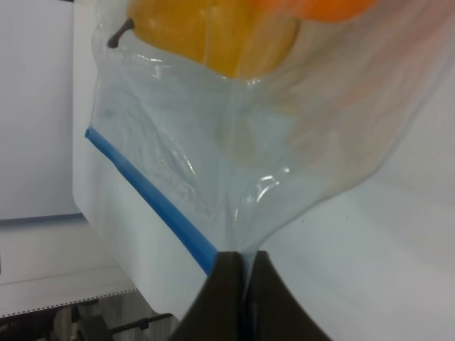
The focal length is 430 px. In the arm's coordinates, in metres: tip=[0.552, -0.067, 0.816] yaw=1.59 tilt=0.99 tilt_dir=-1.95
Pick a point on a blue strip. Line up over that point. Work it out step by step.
Blue strip: pixel (149, 202)
Where the gripper would land: (451, 233)
Gap right in the picture ≈ -0.324 m
Gap up in the picture ≈ -0.020 m, ignoring height (the point only appears above the landing spot because of the viewpoint)
Picture right, in the arm's axes = (cos(yaw), sin(yaw)) = (cos(1.59), sin(1.59)) = (-0.019, 1.000)
Picture up, in the arm's axes = (-sin(yaw), cos(yaw)) = (-1.000, -0.019)
Move = gap right * picture right + gap up * picture up = -0.324 * (-0.019, 1.000) + (-0.020) * (-1.000, -0.019) = (0.026, -0.324) m
New position = tip + move = (0.552, -0.067) + (0.026, -0.324) = (0.578, -0.391) m
Length of the move = sqrt(0.026^2 + (-0.324)^2) = 0.325 m
Lined up already (within 0.02 m)? 0.325 >= 0.02, so no
